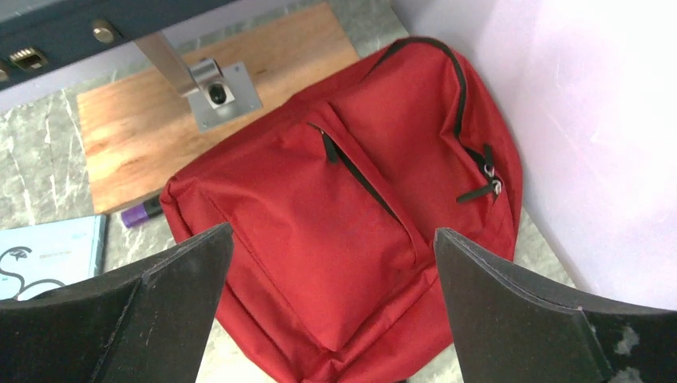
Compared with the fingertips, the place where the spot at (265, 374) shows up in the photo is lower.
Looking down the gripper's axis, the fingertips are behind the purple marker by 192 mm.
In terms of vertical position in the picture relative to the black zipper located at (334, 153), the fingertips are further down.
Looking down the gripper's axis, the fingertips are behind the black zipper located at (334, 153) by 196 mm.
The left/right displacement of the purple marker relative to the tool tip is 280 mm to the left.
